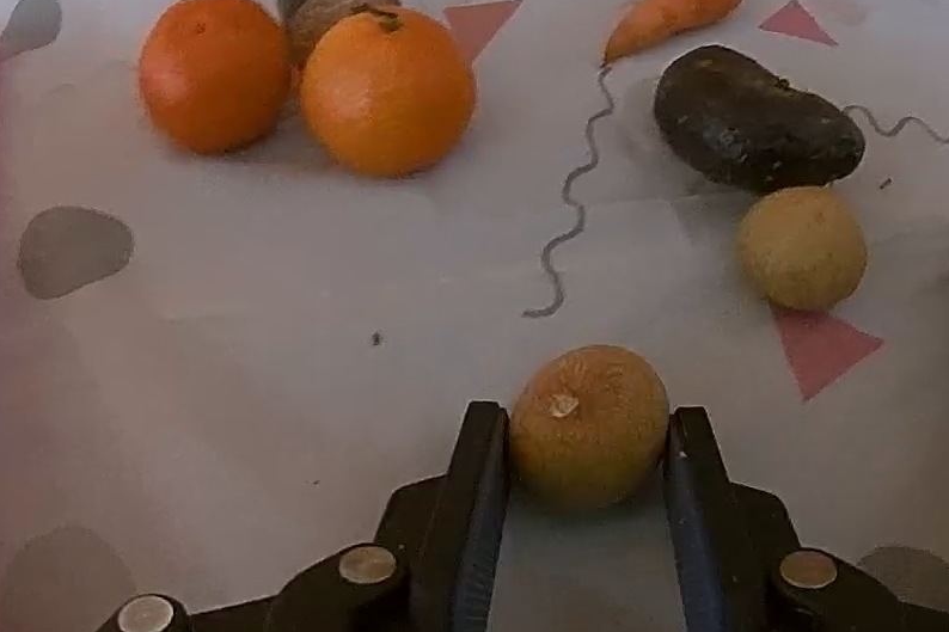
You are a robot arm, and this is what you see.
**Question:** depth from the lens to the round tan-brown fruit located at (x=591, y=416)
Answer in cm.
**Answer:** Approximately 10.9cm.

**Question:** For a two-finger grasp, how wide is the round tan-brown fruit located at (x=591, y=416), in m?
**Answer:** Approximately 0.024m.

